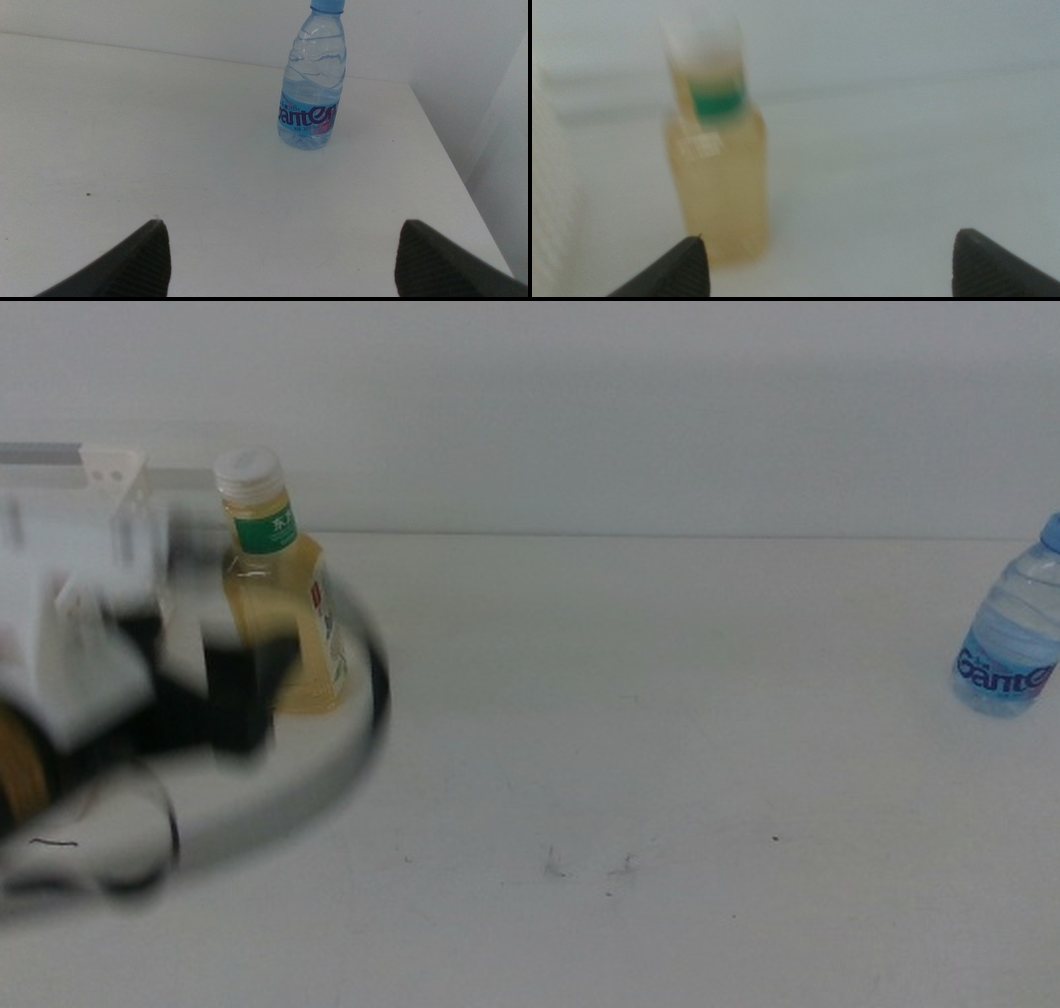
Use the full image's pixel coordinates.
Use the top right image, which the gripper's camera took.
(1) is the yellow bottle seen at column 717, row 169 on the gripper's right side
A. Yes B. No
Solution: B
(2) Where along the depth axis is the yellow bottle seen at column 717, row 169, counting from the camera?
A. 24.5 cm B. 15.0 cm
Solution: A
